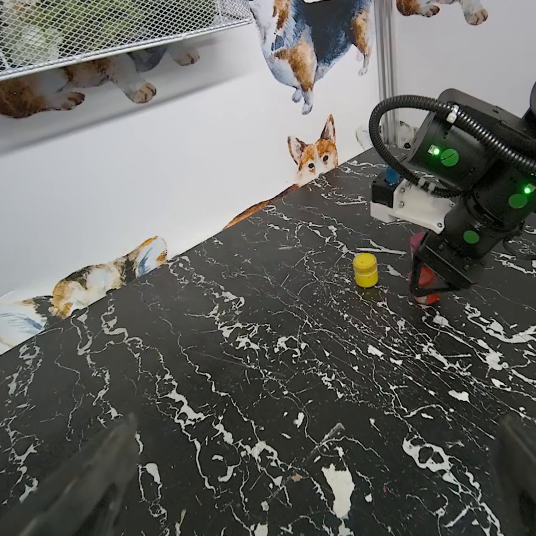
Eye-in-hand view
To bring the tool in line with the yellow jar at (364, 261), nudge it right.
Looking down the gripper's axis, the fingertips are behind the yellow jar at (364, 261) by 37.7 cm.
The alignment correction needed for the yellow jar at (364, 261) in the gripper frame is 6.3 cm to the right and 17.8 cm down.
